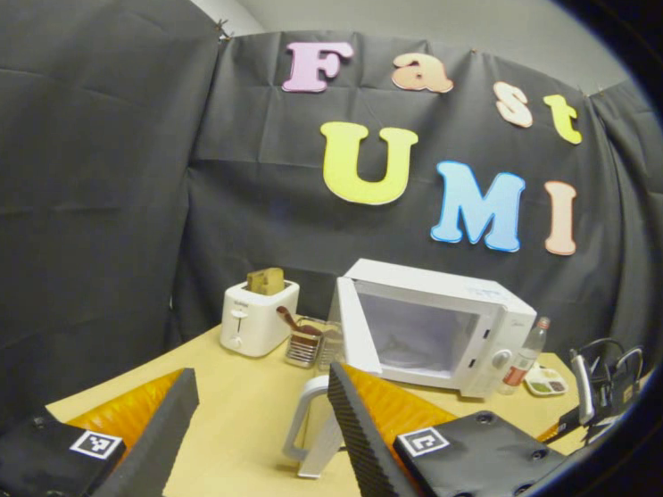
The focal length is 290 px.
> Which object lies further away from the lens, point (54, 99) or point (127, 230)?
point (127, 230)
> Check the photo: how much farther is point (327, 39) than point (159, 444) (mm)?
about 988 mm
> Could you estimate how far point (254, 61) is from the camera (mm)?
about 1033 mm
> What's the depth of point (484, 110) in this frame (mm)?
about 959 mm
